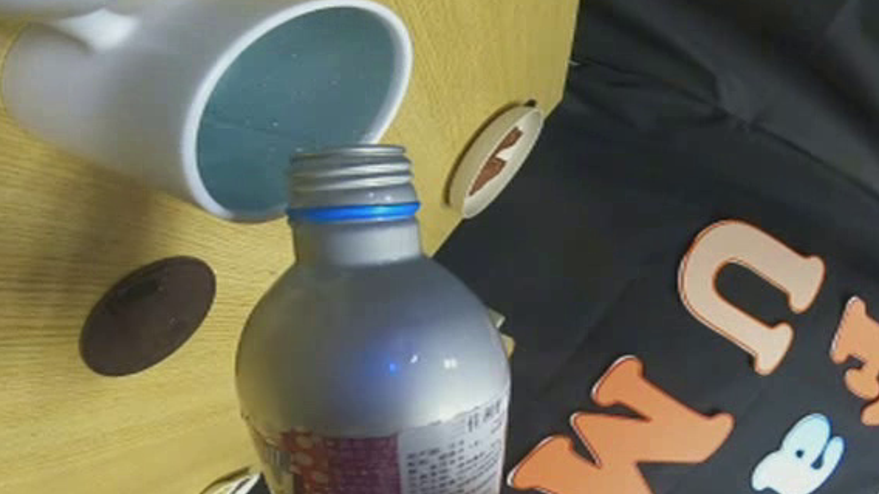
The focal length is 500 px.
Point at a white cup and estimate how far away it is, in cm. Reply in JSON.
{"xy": [180, 82], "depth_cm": 9.7}
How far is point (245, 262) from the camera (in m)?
0.350
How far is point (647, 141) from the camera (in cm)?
83.1
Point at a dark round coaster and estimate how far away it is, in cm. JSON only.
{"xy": [147, 315], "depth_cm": 28.4}
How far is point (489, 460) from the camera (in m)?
0.118
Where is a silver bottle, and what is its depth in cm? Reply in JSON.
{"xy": [373, 377], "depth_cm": 9.8}
